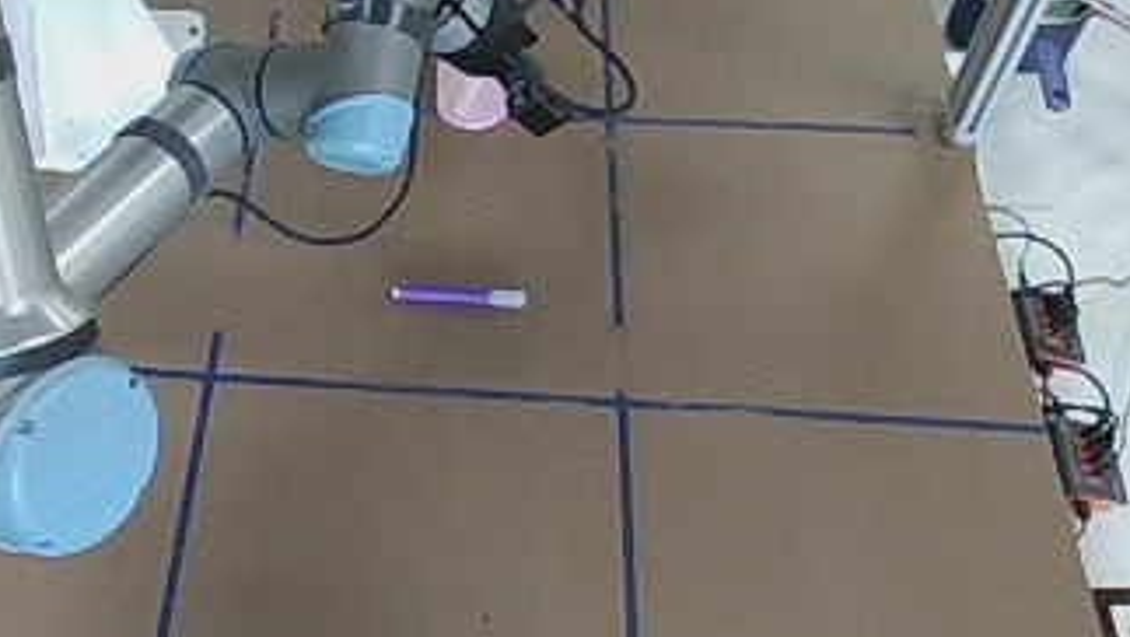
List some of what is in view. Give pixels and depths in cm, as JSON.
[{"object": "purple highlighter pen", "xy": [442, 295], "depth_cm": 130.7}, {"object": "blue saucepan with lid", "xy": [1058, 22], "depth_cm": 164.2}]
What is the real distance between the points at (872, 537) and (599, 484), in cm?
24.5
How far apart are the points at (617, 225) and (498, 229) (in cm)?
12.8
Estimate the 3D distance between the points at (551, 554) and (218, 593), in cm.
29.5
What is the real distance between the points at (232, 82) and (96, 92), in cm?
47.7
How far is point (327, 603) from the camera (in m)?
1.117
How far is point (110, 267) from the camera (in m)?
0.923
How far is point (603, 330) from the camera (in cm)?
129.6
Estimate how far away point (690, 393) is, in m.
1.249
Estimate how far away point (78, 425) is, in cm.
70.8
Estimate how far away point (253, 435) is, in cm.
122.2
